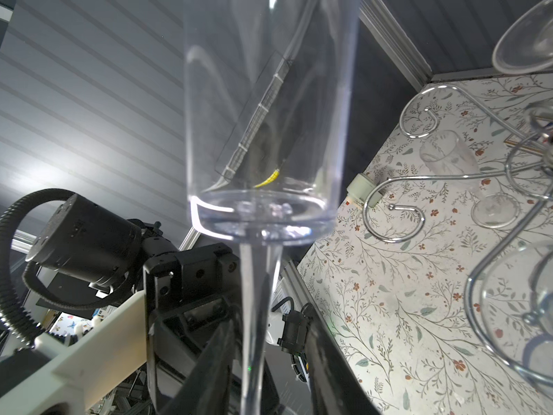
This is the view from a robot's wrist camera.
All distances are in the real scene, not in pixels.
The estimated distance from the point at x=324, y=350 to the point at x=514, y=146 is 58.2 cm.
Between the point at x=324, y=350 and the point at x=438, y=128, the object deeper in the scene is the point at x=438, y=128.
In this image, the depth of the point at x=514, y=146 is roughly 44.2 cm.
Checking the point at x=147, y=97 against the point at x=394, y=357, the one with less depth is the point at x=394, y=357.
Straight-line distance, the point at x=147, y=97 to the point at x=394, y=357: 80.0 cm.
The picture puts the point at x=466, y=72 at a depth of 64.3 cm.
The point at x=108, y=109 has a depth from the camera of 57.4 cm.
